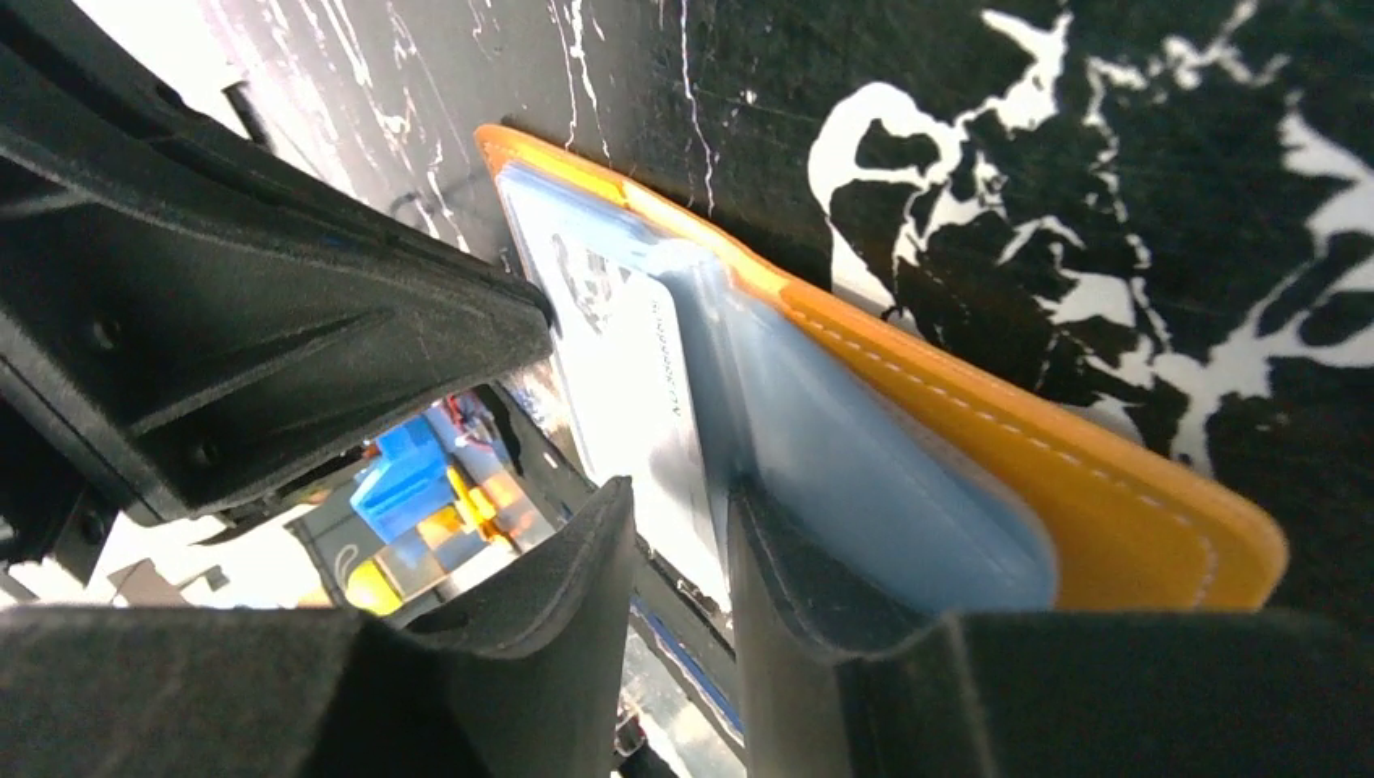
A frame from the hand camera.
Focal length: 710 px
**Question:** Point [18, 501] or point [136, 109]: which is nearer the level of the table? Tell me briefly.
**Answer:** Point [136, 109] is lower.

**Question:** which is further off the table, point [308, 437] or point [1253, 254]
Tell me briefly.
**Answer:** Point [308, 437] is higher.

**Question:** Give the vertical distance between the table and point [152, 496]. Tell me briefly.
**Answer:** Its height is 9.6 centimetres.

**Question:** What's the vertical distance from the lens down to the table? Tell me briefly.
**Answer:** It's 5.8 centimetres up.

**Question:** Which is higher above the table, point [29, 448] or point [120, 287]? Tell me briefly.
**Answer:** Point [29, 448] is higher.

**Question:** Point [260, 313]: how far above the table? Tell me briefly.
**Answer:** It's 6.2 centimetres up.

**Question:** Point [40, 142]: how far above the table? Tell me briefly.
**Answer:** It's 7.2 centimetres up.

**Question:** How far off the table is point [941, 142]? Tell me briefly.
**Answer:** It's 0.0 centimetres up.

